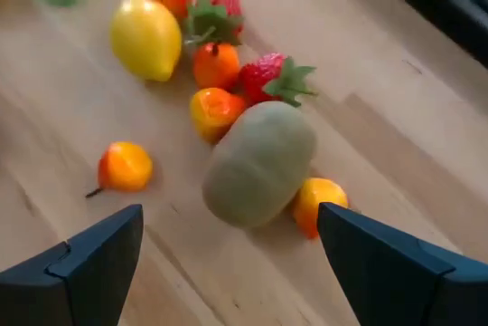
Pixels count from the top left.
If the brown kiwi and the yellow lemon were accidentally swapped, on which side of the yellow lemon would the brown kiwi then be, right or left?
=> left
If the arm on the image's left takes whichever of the two is further left, which does it take, the yellow lemon or the strawberry at (272,77)?
=> the yellow lemon
If the picture were mirrored top-to-bottom, would the strawberry at (272,77) then sit nearer the top edge than the brown kiwi?
=> no
If the image were displayed upside down on a monitor, which of the yellow lemon or the brown kiwi would a viewer see further up the screen?
=> the brown kiwi
